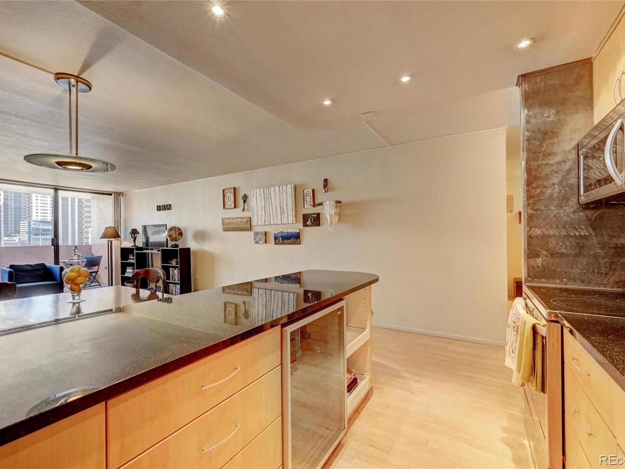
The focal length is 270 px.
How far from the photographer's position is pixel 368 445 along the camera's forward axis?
170 centimetres

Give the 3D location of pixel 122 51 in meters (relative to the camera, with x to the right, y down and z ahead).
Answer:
(-1.25, -1.20, 1.81)

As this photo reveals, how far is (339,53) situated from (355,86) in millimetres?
392

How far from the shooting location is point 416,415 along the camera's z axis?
6.46 ft

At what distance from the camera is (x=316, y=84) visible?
1.96 m

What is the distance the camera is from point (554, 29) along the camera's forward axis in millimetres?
1453

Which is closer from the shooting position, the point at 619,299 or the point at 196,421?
the point at 196,421

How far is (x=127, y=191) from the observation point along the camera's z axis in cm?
715

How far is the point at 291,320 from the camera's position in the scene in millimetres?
1270

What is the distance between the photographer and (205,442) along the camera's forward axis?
88 cm

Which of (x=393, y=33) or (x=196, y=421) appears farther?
(x=393, y=33)

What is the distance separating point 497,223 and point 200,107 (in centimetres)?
343

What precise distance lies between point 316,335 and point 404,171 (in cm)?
286

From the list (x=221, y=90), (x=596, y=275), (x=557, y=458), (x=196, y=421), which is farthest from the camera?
(x=221, y=90)

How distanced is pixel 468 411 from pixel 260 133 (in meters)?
3.36

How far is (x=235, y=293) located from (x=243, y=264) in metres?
3.80

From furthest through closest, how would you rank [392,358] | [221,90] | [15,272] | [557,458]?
[15,272]
[392,358]
[221,90]
[557,458]

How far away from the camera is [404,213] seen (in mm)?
3707

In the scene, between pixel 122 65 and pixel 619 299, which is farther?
pixel 122 65

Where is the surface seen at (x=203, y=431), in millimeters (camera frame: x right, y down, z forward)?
(-347, 631, 877)

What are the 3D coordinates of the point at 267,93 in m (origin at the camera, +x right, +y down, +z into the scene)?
(-0.34, -1.07, 2.06)

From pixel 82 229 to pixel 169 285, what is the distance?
2.75 metres

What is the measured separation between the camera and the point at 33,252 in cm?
580
